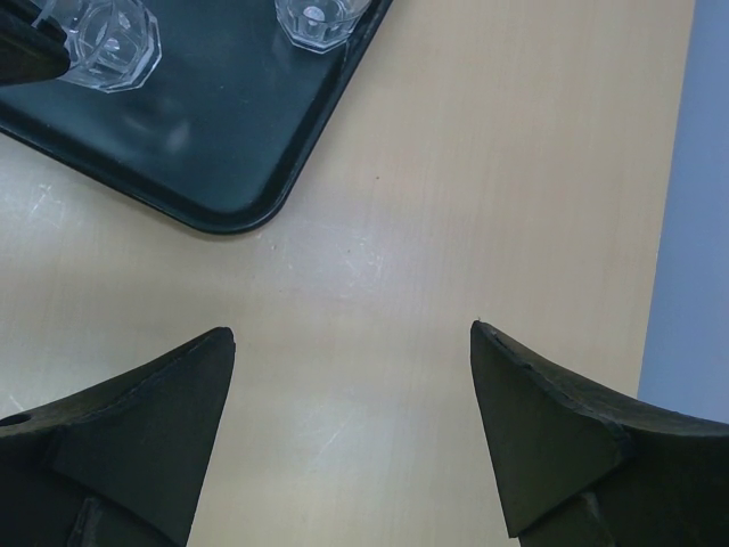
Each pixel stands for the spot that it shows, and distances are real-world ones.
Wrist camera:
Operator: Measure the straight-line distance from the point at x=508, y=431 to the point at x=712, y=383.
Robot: 288mm.
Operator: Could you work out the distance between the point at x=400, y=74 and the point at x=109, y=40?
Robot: 173mm.
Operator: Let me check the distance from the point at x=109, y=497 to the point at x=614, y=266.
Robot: 342mm.
